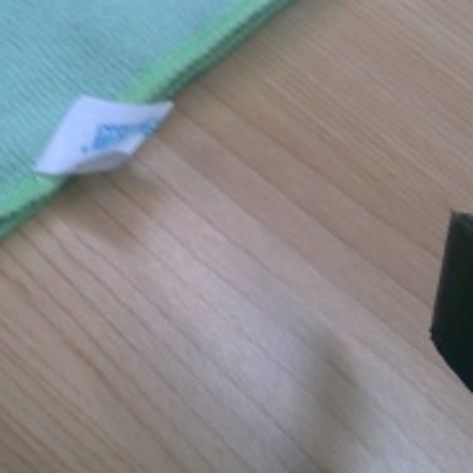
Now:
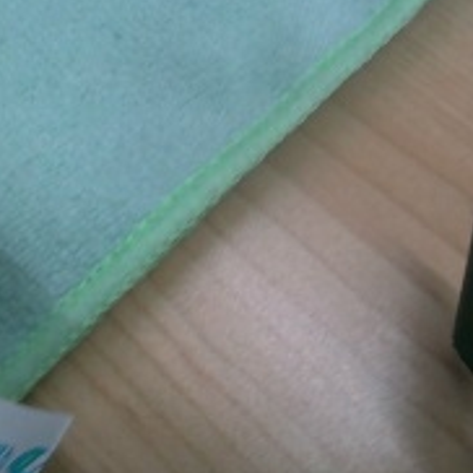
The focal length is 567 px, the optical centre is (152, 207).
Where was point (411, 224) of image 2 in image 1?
[235, 162]
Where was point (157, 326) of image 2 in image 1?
[46, 230]
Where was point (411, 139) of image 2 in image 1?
[242, 103]
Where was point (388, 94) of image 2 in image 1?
[229, 72]
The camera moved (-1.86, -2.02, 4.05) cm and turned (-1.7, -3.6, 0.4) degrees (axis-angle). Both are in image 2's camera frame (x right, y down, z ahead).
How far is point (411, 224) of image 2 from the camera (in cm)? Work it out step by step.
In image 1: (235, 162)
Lens distortion: small
Without the rotation = (235, 162) rotated by (1.7, 3.6, -0.4) degrees = (272, 144)
Parallax in x = 272 − 411 = -139 px
Pixels from centre = 272 − 152 = 120 px
Depth = (focal length × move right − pixels from centre × move ahead) ÷ parallax = (567 × (-1.86) − 120 × 4.05) ÷ (-139) = (-1054.62 − 486) ÷ (-139) = -1540.62 ÷ (-139) = 11.1 cm
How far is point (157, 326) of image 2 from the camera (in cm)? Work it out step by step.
In image 1: (46, 230)
Lens distortion: small
Without the rotation = (46, 230) rotated by (1.7, 3.6, -0.4) degrees = (83, 214)
Parallax in y = 214 − 326 = -112 px
Pixels from centre = 214 − 207 = 7 px
Depth = (focal length × move down − pixels from centre × move ahead) ÷ parallax = (567 × (-2.02) − 7 × 4.05) ÷ (-112) = (-1145.34 − 28.35) ÷ (-112) = -1173.69 ÷ (-112) = 10.5 cm
